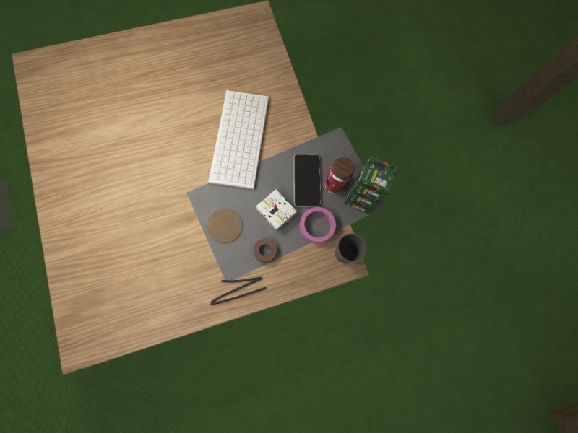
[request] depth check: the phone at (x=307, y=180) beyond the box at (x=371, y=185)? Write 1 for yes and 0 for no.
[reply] 1
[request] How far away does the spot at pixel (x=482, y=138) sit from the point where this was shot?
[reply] 216 cm.
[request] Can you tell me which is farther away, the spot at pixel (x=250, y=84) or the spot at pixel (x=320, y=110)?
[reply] The spot at pixel (x=320, y=110).
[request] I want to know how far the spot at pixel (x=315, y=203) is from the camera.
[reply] 104 cm.
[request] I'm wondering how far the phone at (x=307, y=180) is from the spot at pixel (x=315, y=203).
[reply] 7 cm.
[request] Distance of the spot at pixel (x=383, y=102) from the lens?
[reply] 219 cm.
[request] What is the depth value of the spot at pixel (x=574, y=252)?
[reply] 202 cm.
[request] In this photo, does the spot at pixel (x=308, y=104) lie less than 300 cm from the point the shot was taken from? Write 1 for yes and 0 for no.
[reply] 1
